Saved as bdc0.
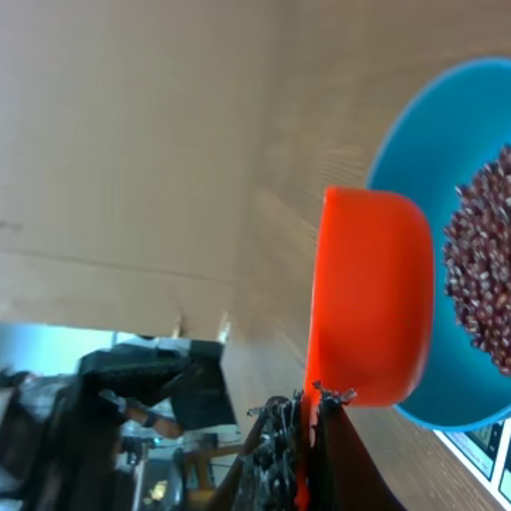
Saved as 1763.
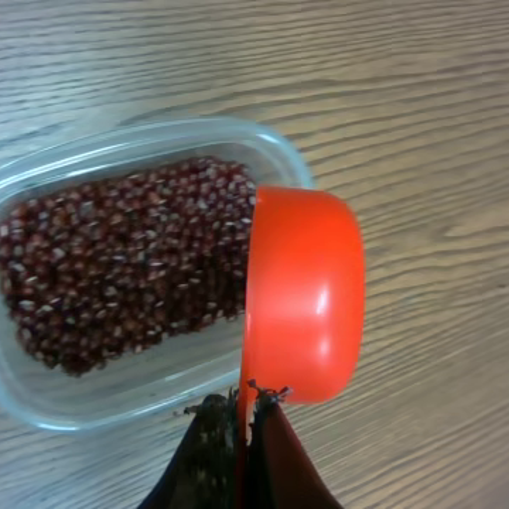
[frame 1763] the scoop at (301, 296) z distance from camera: 108 millimetres
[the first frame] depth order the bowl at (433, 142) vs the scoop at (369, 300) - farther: the bowl
